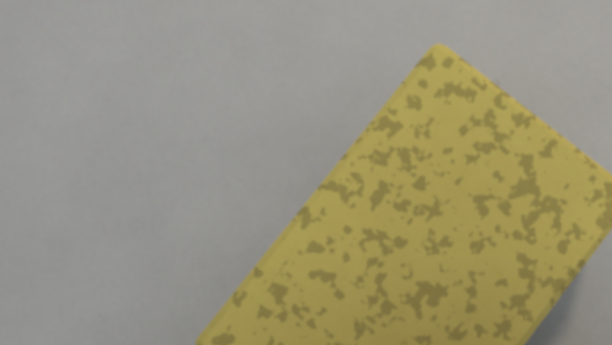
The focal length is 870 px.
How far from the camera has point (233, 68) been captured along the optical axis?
10.95 inches

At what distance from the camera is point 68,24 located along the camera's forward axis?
28.4 cm

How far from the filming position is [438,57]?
23.6cm

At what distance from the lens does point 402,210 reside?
23.4 centimetres

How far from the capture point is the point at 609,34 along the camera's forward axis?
0.268m

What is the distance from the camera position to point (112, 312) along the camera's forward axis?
0.906 ft

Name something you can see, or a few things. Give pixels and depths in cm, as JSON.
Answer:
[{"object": "sponge", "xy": [415, 267], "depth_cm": 23.3}]

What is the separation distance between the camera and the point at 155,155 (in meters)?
0.278
